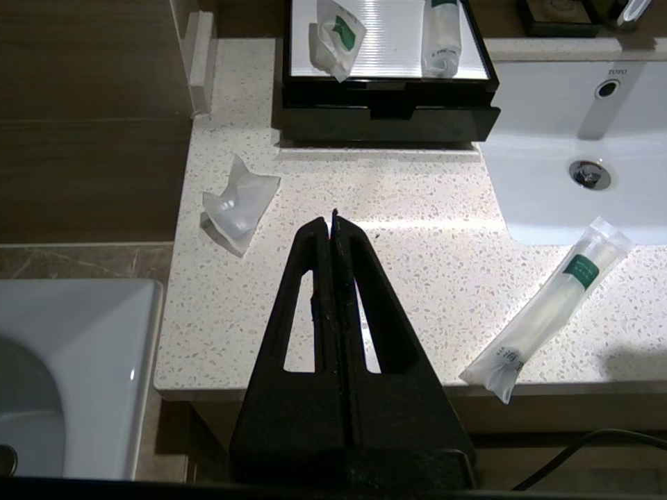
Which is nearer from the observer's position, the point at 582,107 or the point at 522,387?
the point at 522,387

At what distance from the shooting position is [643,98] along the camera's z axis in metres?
0.68

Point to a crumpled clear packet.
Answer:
(239,207)

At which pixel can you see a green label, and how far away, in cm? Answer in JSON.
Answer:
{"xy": [583, 269], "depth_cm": 40.5}

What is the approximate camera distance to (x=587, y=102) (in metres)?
0.68

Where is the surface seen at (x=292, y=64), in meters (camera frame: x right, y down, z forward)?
(-0.043, -0.188, 0.455)

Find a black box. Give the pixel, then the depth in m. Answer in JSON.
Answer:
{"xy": [389, 118], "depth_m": 0.456}

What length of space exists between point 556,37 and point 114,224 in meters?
0.67

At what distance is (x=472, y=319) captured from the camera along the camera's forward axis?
0.39m

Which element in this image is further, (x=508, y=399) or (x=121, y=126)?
(x=121, y=126)

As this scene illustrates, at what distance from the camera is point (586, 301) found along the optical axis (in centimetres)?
40.8

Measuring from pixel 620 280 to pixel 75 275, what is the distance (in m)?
0.69

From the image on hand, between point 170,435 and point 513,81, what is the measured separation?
2.132 feet

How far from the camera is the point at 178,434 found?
0.55 metres

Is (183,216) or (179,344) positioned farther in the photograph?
(183,216)

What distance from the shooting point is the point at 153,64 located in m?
0.43

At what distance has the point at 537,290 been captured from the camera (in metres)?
0.41

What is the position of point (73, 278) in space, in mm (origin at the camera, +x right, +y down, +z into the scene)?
(-398, 43, 652)

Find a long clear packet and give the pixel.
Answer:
(442, 35)

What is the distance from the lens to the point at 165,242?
0.70 metres

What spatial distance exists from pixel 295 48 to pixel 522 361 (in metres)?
0.36
